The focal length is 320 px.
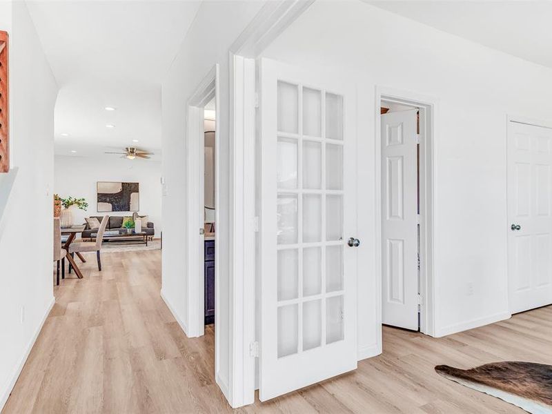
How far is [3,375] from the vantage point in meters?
1.85

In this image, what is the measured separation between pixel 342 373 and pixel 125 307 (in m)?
2.54

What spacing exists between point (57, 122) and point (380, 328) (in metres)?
6.44

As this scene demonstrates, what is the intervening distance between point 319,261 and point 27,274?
2.25 metres

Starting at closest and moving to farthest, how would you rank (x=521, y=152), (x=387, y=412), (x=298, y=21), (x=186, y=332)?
(x=387, y=412)
(x=298, y=21)
(x=186, y=332)
(x=521, y=152)

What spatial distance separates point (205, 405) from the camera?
1.86 m

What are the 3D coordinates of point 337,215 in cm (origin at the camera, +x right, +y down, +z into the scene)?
(41, 6, 221)

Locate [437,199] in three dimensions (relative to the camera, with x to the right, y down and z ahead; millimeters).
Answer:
(1390, -68, 2835)

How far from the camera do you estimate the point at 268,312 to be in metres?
1.88

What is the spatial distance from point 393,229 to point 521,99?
80.2 inches

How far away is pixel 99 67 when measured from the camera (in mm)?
3577

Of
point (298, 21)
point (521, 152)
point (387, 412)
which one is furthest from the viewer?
point (521, 152)

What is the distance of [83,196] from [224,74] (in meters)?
9.64

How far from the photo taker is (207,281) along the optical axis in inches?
121

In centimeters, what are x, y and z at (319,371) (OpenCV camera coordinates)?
(28, 106, 208)

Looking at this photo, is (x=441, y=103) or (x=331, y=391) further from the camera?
(x=441, y=103)

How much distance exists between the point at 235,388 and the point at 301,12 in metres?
1.99

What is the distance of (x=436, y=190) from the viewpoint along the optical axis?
2829 mm

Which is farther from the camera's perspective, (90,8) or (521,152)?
(521,152)

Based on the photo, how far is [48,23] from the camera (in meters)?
2.69

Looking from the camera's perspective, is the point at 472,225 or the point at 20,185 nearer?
the point at 20,185

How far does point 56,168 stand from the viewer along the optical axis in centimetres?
953

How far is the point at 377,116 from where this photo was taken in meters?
2.53
